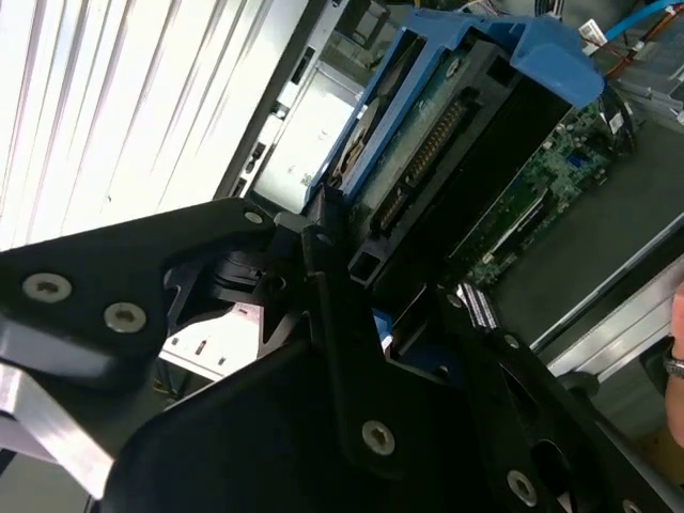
Tell which is farther away: point (x=139, y=212) or point (x=371, y=366).
Point (x=139, y=212)
What depth does the camera see point (x=502, y=265) at?
Approximately 547 millimetres
Which one is more distant from the lens: point (x=584, y=307) or point (x=657, y=84)?
Point (x=584, y=307)
At what distance from the camera does point (x=218, y=360) appear?
Approximately 689 millimetres
Depth reading at point (x=577, y=179)?
Approximately 484 millimetres
From point (x=139, y=212), how far is point (x=218, y=360)?
Approximately 273 millimetres
